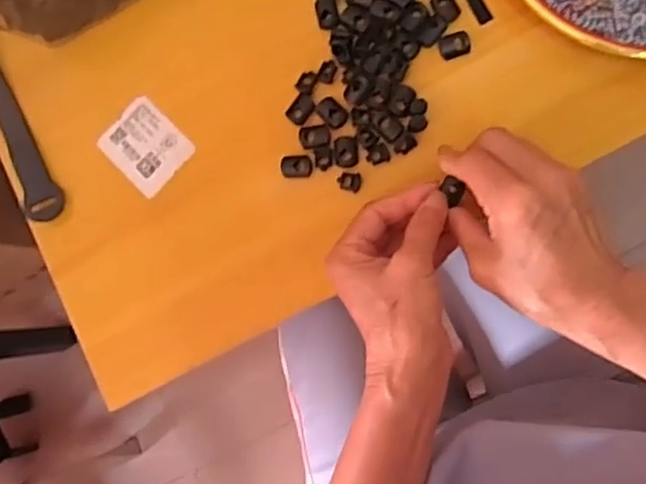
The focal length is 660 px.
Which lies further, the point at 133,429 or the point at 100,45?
the point at 133,429

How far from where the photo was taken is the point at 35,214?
18.67 inches

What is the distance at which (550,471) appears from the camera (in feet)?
1.13

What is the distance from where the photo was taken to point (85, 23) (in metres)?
0.47

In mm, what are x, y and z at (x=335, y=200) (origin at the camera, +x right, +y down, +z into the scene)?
(9, -27, 437)

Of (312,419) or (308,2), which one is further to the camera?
(312,419)

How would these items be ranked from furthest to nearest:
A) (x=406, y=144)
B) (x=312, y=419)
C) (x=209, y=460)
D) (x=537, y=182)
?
(x=209, y=460) → (x=312, y=419) → (x=406, y=144) → (x=537, y=182)

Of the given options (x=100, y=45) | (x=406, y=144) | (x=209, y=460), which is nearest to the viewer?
(x=406, y=144)

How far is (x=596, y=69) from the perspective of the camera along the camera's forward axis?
1.334ft

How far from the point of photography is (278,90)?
1.477 feet

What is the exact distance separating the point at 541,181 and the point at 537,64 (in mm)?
126

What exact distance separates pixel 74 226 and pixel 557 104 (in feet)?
1.11

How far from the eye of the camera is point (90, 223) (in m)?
0.47

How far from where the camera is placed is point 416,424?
35.2cm

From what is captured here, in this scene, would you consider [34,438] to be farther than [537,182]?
Yes

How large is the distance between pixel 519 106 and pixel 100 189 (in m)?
0.29

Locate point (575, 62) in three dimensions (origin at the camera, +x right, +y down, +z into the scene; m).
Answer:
(0.160, -0.114, 0.412)

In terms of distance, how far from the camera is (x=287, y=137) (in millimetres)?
446

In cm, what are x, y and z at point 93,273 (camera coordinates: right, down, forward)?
(-15.9, 2.2, 46.8)

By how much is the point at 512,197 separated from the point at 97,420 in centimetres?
84.1

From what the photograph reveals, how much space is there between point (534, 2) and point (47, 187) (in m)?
0.35

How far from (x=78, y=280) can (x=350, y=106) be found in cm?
22.3

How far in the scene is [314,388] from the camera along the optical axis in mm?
520
